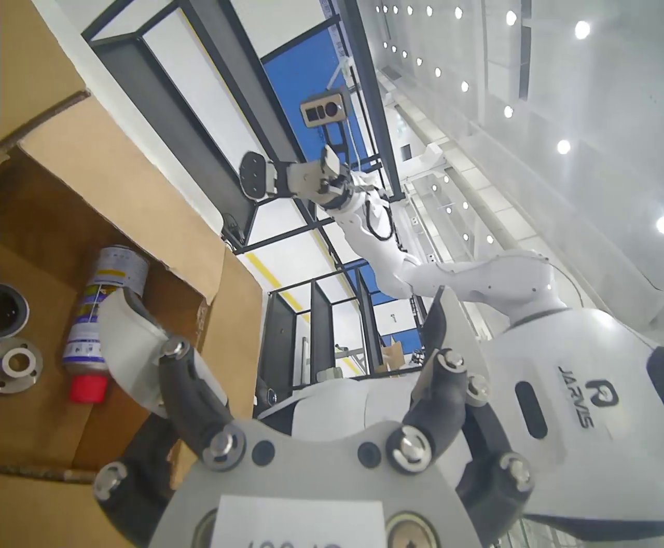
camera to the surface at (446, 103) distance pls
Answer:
~502.9 centimeters
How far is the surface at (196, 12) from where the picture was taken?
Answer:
~51.5 centimeters
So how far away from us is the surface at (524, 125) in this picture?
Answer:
~405.7 centimeters
